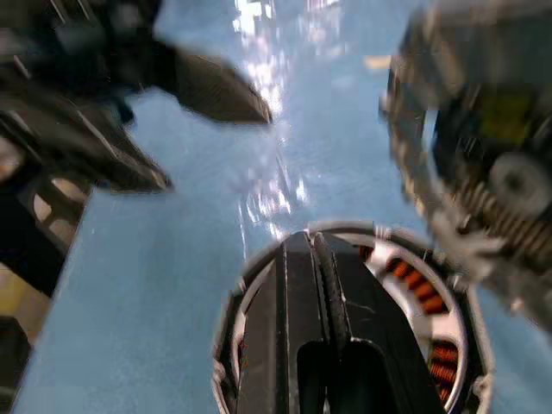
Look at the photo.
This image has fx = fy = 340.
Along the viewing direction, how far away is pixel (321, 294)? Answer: 2.8 inches
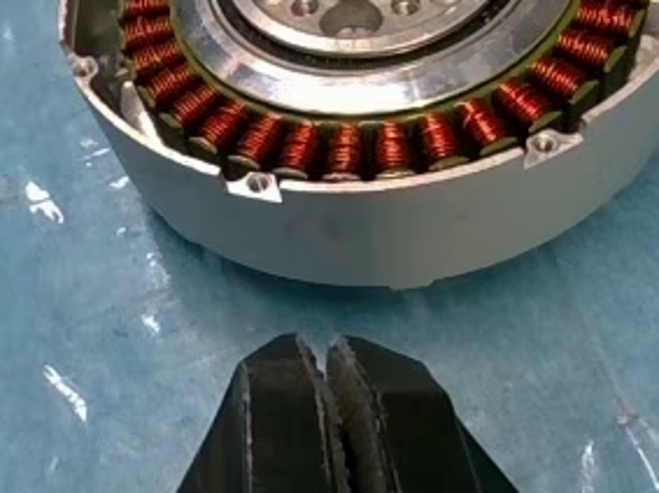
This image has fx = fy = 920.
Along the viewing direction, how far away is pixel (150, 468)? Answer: 5.6 inches
